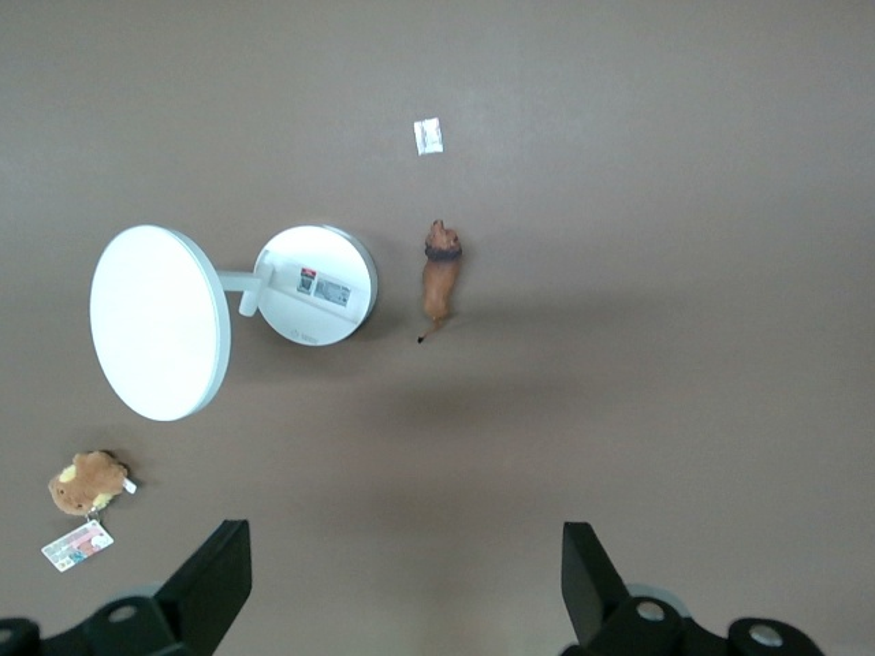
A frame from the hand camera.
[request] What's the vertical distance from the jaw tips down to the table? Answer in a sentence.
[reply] The drop is 38.9cm.
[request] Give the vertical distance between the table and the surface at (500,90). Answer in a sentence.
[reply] It's 0.0cm up.
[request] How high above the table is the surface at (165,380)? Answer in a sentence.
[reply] It's 24.5cm up.
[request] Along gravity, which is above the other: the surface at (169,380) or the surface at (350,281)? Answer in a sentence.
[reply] It's the surface at (169,380).
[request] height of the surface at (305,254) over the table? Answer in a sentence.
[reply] It's 3.1cm up.
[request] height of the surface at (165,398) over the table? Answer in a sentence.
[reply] Its height is 24.7cm.
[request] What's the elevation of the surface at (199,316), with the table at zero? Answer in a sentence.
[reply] It's 25.3cm up.
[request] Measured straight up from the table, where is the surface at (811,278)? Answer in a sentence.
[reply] Its height is 0.0cm.
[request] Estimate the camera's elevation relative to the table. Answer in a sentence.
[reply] The camera is at 53.3cm.
